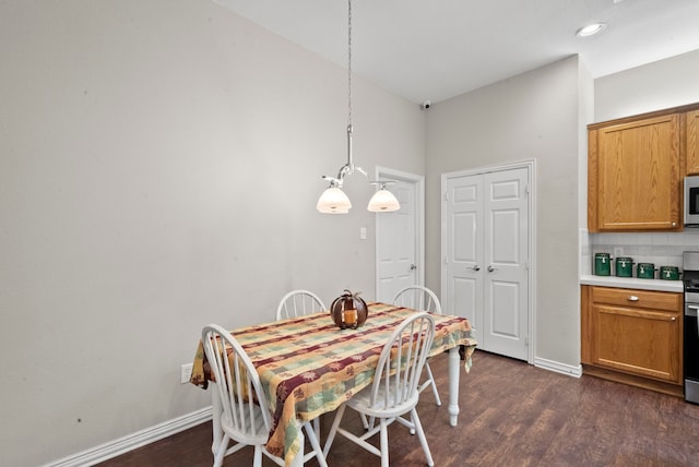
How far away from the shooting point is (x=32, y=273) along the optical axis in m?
1.74

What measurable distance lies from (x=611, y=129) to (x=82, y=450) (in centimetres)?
465

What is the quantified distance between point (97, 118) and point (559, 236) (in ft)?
12.3

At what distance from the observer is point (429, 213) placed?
4211 millimetres

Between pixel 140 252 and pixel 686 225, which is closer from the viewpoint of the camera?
pixel 140 252

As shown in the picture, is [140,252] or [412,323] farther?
[140,252]

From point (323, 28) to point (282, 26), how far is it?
333 mm

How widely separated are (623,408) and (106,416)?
11.5 ft

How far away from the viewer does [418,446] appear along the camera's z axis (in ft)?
6.61

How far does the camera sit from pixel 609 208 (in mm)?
3123

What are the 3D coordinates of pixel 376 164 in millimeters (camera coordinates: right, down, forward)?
(292, -756, 3631)

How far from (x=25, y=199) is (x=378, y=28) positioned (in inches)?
102

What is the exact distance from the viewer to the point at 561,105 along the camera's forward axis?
10.4ft

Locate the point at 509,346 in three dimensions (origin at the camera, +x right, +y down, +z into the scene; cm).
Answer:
(169, 119, 352)

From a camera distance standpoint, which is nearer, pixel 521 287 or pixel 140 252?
pixel 140 252

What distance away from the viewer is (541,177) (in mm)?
3305

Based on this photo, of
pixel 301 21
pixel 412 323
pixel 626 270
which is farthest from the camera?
pixel 626 270

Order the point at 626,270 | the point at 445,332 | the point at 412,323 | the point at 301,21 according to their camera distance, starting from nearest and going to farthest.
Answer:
the point at 412,323, the point at 445,332, the point at 301,21, the point at 626,270

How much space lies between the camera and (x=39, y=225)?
176cm

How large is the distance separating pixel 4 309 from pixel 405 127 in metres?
3.74

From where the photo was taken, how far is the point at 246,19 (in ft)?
8.43

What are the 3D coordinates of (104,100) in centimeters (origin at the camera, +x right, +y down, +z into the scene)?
(-144, -78, 196)

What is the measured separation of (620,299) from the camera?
286cm
